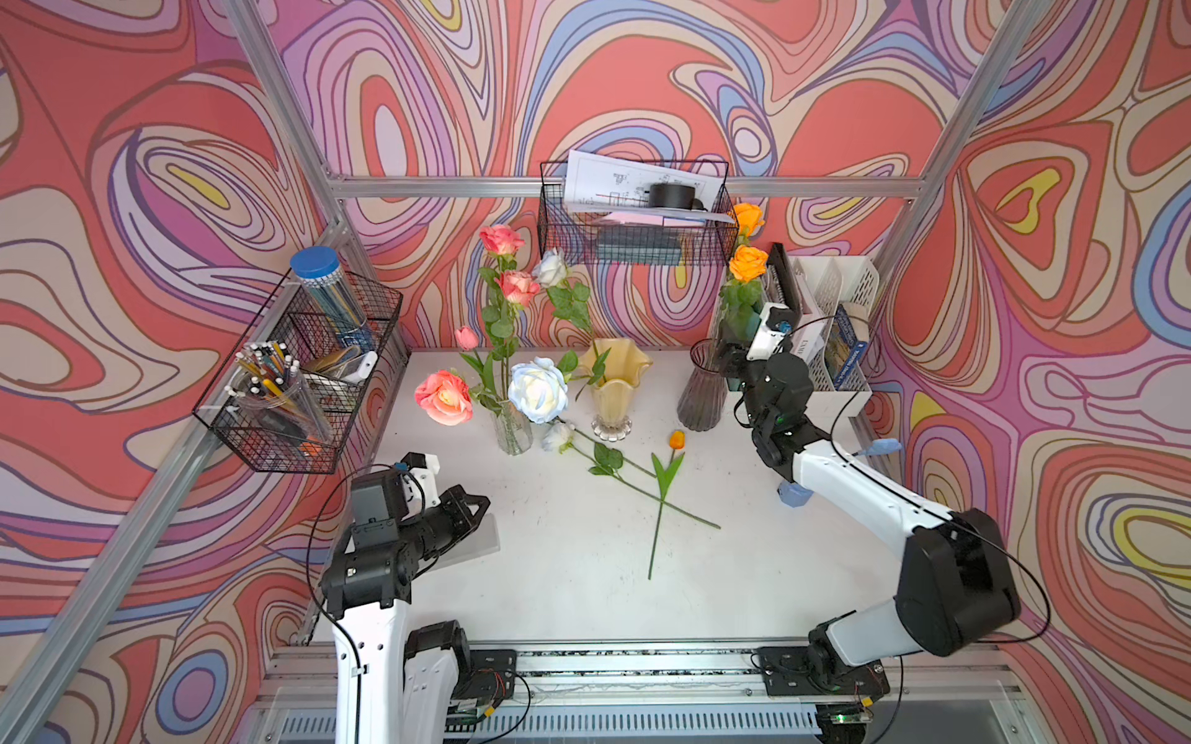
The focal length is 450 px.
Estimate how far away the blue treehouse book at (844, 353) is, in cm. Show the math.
Real size ≈ 16.1 cm
Edge pixels: (833, 387), (854, 319)
Size in pixels = sqrt((854 - 833)^2 + (387 - 319)^2) = 71 px
Distance = focal length * real size / size in pixels = 450 * 16.1 / 71 = 102.0 cm
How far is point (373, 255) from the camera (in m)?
1.038
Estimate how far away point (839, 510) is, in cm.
55.8
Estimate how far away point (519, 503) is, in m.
0.951
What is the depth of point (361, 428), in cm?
106.5
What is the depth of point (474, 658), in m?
0.761
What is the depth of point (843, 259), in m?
1.058
